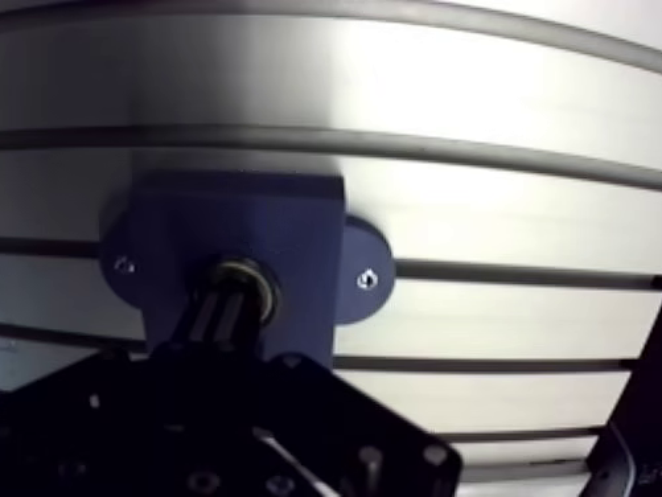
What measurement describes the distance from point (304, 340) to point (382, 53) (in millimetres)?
108

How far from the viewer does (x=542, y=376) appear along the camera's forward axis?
23.1 cm

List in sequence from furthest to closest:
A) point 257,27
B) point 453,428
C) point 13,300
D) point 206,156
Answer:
point 453,428
point 13,300
point 206,156
point 257,27

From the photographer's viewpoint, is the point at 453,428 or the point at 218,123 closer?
the point at 218,123

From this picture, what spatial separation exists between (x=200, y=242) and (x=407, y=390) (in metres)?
0.125

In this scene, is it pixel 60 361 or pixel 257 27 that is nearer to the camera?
pixel 257 27

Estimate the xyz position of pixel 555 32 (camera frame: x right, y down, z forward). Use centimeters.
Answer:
(8.5, -8.2, 16.6)

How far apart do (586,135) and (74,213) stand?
0.209 metres

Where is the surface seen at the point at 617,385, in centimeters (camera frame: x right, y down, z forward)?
(15.6, 7.3, 23.5)

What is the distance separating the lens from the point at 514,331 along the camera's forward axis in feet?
0.715

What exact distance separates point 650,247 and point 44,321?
0.288m

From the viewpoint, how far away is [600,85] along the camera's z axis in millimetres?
168

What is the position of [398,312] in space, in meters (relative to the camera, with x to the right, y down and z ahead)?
(0.029, 0.027, 0.213)

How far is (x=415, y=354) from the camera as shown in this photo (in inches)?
8.77

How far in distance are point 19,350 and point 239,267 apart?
0.150 metres

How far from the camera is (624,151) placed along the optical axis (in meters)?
0.179

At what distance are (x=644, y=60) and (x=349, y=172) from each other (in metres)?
0.133

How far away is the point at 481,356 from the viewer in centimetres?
22.4

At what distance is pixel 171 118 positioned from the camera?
0.175m

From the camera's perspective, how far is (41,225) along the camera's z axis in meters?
0.193

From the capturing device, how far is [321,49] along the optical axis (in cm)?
16.5

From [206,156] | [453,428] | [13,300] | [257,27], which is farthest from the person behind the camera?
[453,428]

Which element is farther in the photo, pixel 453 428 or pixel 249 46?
pixel 453 428
